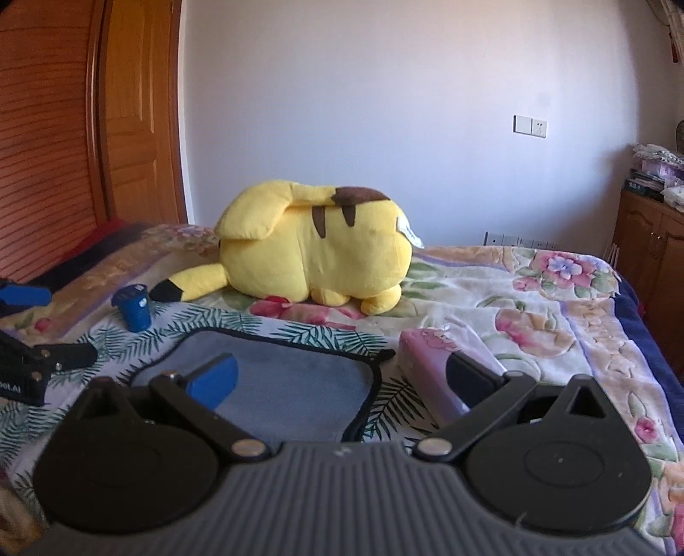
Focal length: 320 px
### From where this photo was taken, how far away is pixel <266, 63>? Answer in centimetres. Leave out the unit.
131.2

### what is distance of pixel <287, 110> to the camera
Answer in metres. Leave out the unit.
1.409

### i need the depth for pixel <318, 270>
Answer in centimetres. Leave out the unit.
56.1

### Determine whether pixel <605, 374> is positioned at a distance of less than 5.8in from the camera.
No

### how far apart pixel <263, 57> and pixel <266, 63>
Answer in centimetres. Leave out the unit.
3.7

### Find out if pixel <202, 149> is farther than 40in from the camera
Yes

